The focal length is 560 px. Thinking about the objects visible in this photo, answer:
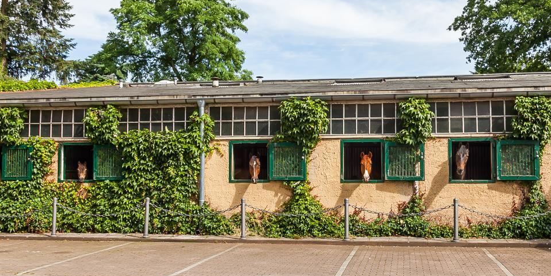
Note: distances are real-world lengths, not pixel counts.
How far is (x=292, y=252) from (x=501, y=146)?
18.6ft

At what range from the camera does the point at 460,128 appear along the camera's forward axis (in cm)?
1362

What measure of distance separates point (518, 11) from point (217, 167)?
59.4 feet

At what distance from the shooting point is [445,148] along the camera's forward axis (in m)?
13.7

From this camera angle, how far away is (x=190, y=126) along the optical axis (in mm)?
14824

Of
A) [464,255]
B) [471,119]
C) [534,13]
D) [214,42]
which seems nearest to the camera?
[464,255]

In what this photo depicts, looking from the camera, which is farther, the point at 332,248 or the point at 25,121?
the point at 25,121

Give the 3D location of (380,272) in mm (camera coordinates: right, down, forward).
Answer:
(1861, 2379, 9810)

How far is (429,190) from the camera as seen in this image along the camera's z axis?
13655mm

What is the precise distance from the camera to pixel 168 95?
1490cm

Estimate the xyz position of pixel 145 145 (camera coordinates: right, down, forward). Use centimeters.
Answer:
(-342, 20, 1492)

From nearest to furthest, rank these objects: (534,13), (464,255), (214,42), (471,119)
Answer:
1. (464,255)
2. (471,119)
3. (534,13)
4. (214,42)

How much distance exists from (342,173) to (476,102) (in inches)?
148

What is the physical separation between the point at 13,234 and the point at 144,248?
14.9 feet

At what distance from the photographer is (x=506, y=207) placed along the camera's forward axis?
13.3m

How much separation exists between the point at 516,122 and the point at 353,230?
15.5 ft

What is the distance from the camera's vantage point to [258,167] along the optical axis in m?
14.5

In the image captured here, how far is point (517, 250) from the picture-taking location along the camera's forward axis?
1210 cm

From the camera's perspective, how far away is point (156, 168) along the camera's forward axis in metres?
15.0

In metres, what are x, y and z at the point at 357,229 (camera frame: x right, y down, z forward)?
(2.04, 2.26, 13.84)

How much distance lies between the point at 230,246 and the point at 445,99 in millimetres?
6335

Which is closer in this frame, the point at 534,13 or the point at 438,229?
the point at 438,229
